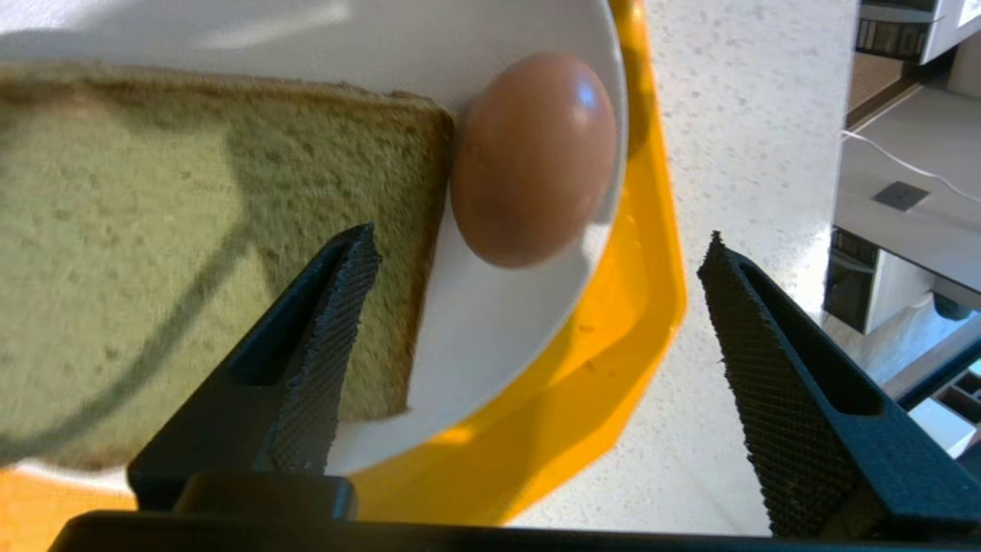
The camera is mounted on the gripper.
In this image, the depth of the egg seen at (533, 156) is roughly 118 mm.
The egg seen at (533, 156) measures 42 mm across.
